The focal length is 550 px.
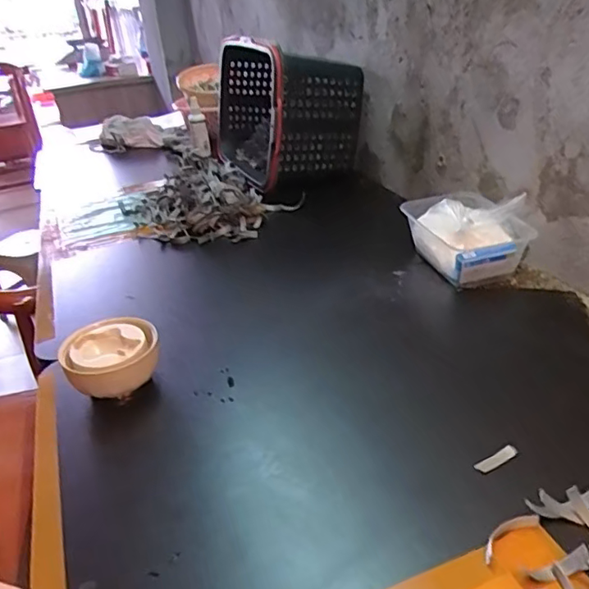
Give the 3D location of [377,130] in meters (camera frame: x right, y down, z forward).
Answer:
(0.156, -0.309, 1.029)

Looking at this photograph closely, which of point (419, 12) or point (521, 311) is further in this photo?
point (419, 12)

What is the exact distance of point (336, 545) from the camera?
1.225ft

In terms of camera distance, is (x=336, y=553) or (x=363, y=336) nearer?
(x=336, y=553)

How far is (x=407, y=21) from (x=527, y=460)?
705 mm

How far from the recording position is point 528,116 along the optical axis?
0.654m

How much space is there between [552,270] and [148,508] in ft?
1.745

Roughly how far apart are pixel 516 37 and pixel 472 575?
22.59 inches

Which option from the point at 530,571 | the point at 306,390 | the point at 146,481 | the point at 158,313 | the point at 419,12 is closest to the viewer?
the point at 530,571

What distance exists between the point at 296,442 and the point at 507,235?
0.395 metres

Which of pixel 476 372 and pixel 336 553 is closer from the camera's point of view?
pixel 336 553

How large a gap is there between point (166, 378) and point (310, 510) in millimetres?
224

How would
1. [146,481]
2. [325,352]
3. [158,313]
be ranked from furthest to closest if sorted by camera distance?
1. [158,313]
2. [325,352]
3. [146,481]

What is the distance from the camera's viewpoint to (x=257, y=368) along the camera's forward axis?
554 mm

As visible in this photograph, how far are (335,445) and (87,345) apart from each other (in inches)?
10.42

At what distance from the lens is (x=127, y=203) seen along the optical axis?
41.63 inches

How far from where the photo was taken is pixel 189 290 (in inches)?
28.89

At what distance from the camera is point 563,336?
556mm

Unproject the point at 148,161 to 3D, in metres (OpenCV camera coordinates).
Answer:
(-0.399, -0.363, 1.492)

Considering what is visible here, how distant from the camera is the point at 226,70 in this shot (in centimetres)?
132.2

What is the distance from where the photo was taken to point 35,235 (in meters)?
2.106

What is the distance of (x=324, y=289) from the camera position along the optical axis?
0.711 meters

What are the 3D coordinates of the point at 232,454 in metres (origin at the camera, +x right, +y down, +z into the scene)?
(-0.052, 0.133, 0.457)
